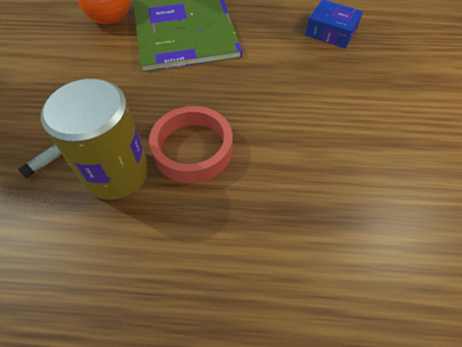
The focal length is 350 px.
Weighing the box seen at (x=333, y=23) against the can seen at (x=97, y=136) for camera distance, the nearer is the can.
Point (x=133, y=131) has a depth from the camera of 13.2 inches.
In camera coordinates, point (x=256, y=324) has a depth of 12.3 inches.
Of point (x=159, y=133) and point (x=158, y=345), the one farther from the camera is point (x=159, y=133).
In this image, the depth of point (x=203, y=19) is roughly 21.2 inches.
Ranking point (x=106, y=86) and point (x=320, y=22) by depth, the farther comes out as point (x=320, y=22).
